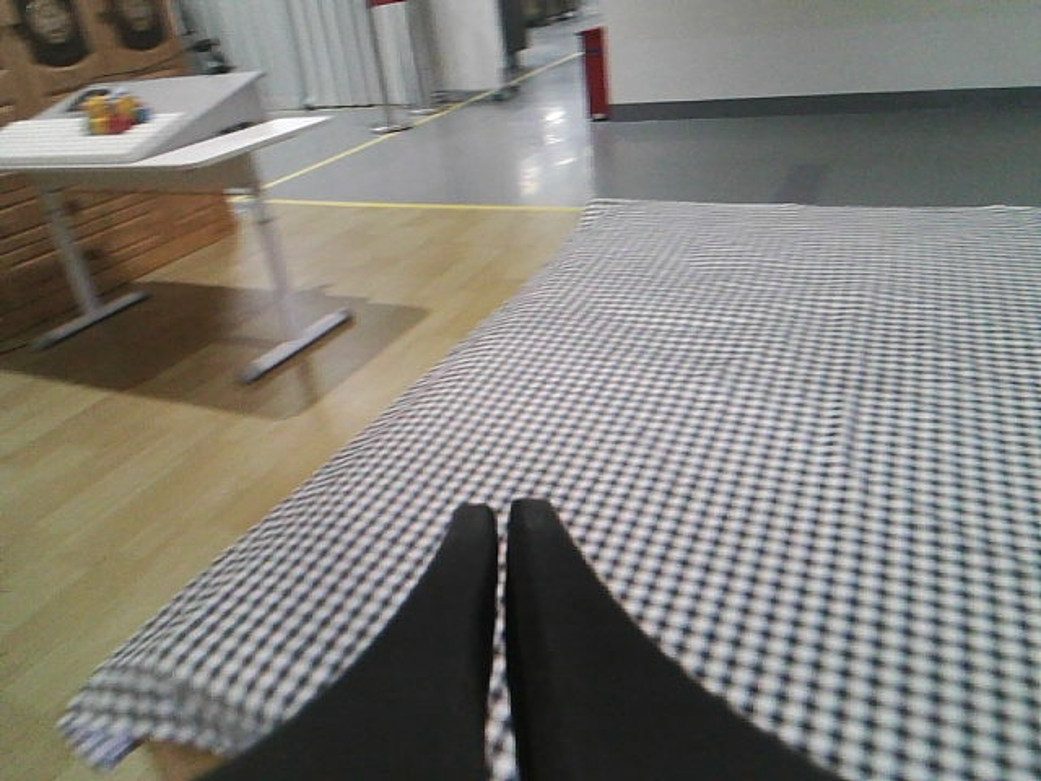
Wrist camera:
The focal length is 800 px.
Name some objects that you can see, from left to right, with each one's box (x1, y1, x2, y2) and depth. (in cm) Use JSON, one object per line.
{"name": "white folding table", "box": [0, 117, 353, 382], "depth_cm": 225.0}
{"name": "black and white checkered tablecloth", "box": [62, 202, 1041, 781], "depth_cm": 91.3}

